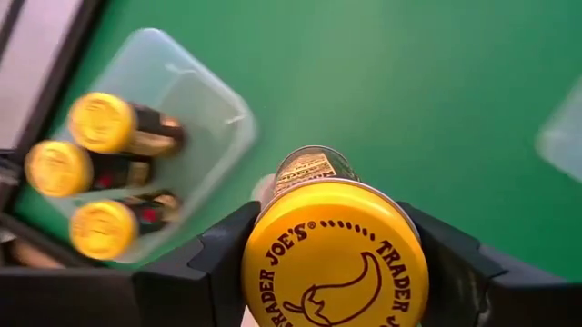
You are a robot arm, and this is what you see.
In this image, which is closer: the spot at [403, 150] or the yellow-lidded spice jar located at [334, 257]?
The yellow-lidded spice jar located at [334, 257], by the look of it.
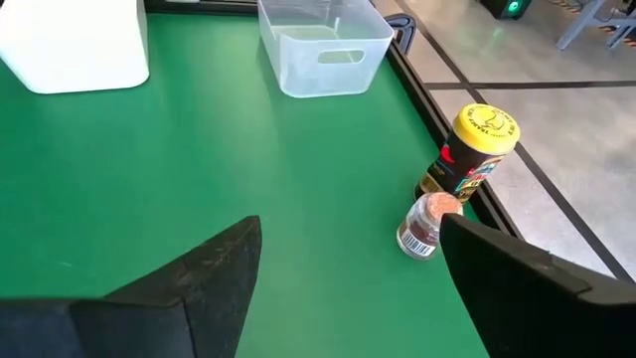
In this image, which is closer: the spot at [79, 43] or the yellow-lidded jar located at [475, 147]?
The yellow-lidded jar located at [475, 147], by the look of it.
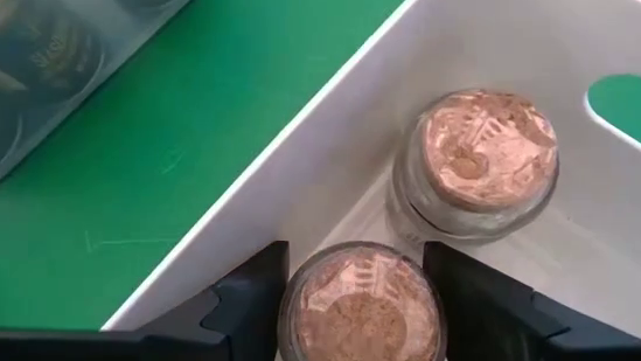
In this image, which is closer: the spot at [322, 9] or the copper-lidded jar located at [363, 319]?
The copper-lidded jar located at [363, 319], by the look of it.
